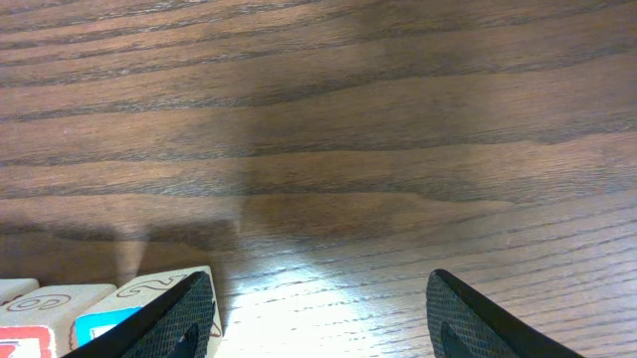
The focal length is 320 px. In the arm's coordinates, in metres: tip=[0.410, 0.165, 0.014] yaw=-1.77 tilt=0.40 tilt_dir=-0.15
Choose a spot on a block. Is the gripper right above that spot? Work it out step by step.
Block: pixel (38, 316)
Where the gripper would land: (316, 270)
Gap right in the picture: about -0.081 m
Gap up in the picture: about -0.006 m
Picture right, in the arm's axes = (cos(yaw), sin(yaw)) = (cos(-1.77), sin(-1.77)) = (-0.198, -0.980)
Picture up, in the arm's axes = (-sin(yaw), cos(yaw)) = (0.980, -0.198)
Move = gap right * picture right + gap up * picture up = -0.081 * (-0.198, -0.980) + (-0.006) * (0.980, -0.198) = (0.010, 0.081) m
Target = tip + move = (0.410, 0.165) + (0.010, 0.081) = (0.420, 0.246) m
Distance to move = sqrt(0.010^2 + 0.081^2) = 0.082 m
Lined up (within 0.02 m)? 0.082 >= 0.02, so no
